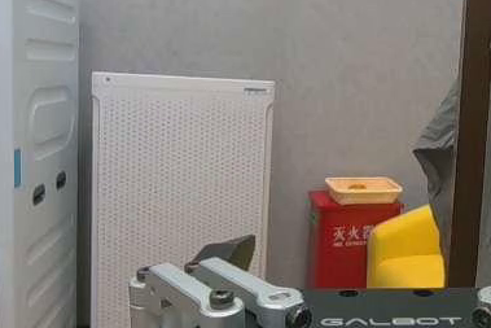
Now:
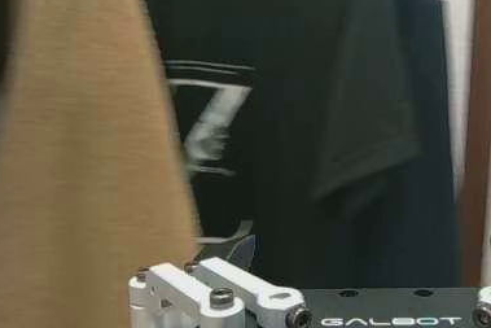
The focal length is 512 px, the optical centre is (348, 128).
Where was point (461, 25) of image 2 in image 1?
out of view
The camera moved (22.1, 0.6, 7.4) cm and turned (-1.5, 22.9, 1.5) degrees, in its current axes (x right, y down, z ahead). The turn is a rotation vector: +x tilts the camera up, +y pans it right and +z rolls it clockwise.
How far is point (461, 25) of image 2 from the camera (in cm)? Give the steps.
Same point in image 1: out of view, so can't triangulate
Depth ≈ 156.9 cm
